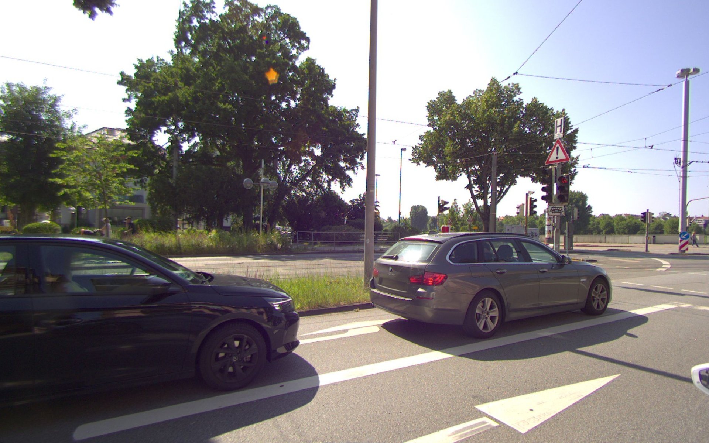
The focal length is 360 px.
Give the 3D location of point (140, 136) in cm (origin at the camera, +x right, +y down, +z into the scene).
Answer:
(-1617, -632, 2715)

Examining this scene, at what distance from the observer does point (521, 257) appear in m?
5.87

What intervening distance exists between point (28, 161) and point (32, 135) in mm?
2837

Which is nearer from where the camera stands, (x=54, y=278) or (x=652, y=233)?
(x=54, y=278)

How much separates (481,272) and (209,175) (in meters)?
23.0

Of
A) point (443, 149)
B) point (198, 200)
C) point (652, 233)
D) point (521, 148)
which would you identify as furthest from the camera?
point (652, 233)

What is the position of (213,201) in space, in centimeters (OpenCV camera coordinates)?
(-929, -142, 2356)

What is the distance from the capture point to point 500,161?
109 ft

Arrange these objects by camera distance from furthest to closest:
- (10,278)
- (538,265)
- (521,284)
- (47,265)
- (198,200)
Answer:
(198,200) → (538,265) → (521,284) → (47,265) → (10,278)

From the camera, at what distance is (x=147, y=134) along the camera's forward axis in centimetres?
3069

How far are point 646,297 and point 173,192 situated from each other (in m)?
25.1

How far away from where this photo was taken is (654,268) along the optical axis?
45.3 ft

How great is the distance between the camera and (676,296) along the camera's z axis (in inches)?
320

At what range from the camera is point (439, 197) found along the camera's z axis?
23.2 metres

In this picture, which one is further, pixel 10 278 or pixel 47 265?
pixel 47 265

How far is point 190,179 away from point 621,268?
76.9 feet

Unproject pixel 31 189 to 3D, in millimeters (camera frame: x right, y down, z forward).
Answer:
(-29207, -2976, 32620)

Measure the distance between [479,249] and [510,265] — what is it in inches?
22.7

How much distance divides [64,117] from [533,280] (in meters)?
44.6

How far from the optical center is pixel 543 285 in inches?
237

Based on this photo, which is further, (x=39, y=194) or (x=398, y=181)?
(x=398, y=181)

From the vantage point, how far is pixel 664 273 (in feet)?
39.7

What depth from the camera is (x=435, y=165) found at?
35746mm
